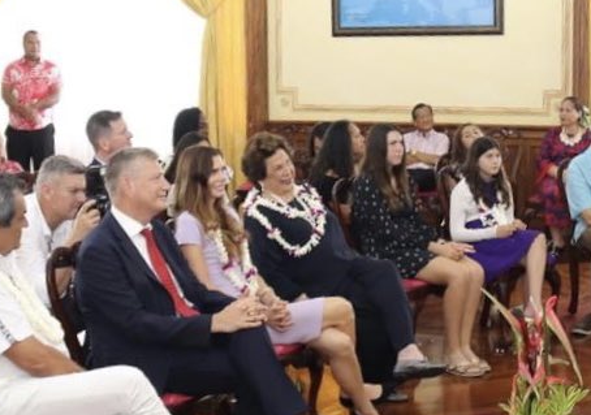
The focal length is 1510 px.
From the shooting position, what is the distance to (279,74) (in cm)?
1058

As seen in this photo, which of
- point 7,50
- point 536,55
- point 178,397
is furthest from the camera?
point 7,50

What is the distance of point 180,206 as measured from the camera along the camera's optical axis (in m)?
5.32

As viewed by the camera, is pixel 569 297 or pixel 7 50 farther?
pixel 7 50

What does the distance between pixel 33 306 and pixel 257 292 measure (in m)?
1.30

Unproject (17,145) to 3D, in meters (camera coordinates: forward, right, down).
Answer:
(10.56, -1.95, -0.44)

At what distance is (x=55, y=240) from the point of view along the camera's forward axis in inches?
223

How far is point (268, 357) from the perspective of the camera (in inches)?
182

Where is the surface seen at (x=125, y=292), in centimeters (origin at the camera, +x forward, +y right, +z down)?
(443, -50, 25)

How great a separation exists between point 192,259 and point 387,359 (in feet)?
3.28

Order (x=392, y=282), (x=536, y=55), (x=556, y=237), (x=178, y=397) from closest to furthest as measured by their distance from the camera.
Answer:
1. (x=178, y=397)
2. (x=392, y=282)
3. (x=556, y=237)
4. (x=536, y=55)

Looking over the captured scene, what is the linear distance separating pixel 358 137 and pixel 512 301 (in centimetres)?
146

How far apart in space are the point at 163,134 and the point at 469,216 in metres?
4.76

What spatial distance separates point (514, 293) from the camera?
8.22 meters

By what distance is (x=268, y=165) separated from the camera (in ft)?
18.7

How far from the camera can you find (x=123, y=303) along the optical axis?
442 cm

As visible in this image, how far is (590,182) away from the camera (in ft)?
24.7

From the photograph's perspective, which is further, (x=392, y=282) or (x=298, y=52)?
(x=298, y=52)

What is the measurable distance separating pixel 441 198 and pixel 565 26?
281cm

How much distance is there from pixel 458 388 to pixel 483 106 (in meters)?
4.05

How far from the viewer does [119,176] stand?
452 centimetres

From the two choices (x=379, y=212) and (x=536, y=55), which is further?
(x=536, y=55)

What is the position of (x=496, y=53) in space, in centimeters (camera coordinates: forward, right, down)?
(988, 131, -100)
